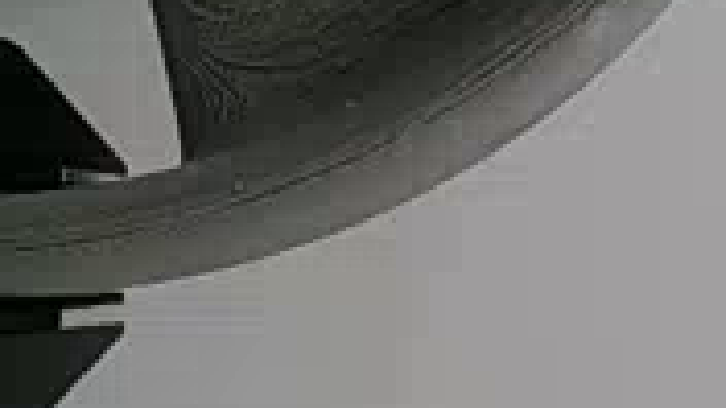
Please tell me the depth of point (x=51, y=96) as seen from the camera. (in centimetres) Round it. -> About 14 centimetres
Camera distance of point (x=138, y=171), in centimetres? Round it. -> About 35 centimetres
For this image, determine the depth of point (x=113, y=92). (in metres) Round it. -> About 0.34 metres
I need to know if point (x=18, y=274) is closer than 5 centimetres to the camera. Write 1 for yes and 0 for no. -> 0
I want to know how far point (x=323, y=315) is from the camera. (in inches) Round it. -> About 14 inches
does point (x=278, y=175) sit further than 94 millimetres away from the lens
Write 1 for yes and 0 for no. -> 1
